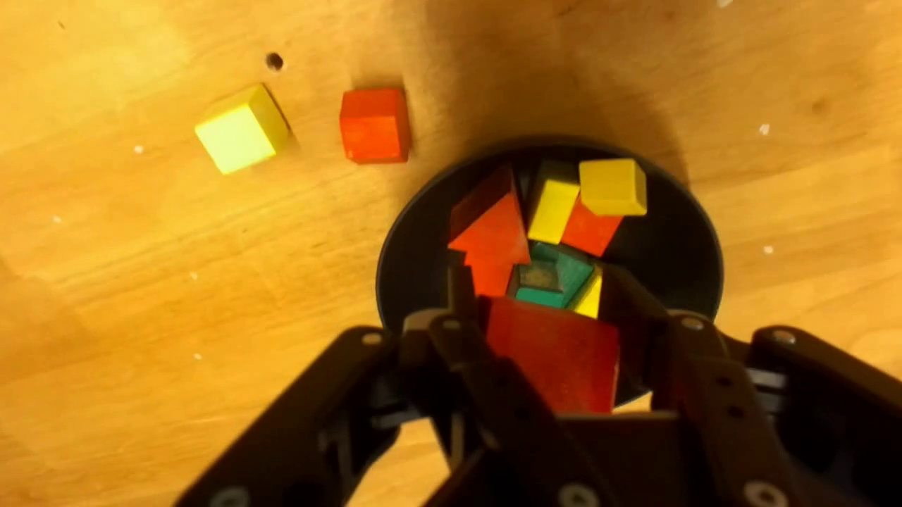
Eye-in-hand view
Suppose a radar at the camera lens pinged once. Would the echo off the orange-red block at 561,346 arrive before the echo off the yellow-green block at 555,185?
Yes.
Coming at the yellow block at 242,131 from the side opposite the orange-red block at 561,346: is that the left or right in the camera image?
Left.
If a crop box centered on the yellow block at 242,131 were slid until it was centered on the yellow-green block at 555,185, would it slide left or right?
Right.
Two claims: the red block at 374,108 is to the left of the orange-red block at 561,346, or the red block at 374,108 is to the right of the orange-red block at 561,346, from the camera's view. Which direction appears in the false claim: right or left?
Right.
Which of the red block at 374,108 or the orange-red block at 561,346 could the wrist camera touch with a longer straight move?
The red block.
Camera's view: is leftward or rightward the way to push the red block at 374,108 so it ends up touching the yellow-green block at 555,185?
Rightward.
